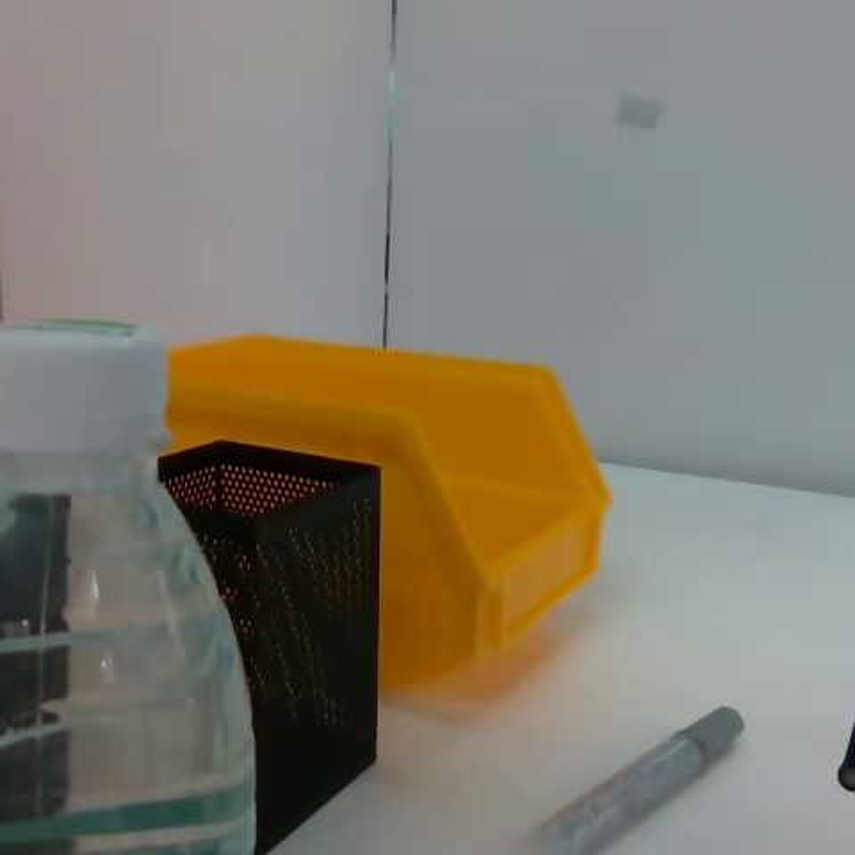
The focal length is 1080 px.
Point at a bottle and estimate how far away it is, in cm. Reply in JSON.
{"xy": [75, 711], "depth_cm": 16.6}
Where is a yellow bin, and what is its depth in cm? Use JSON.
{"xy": [494, 490], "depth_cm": 52.9}
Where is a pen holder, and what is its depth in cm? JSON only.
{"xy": [284, 524], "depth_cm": 31.9}
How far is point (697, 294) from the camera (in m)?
0.79
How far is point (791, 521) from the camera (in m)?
0.69
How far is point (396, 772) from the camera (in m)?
0.39
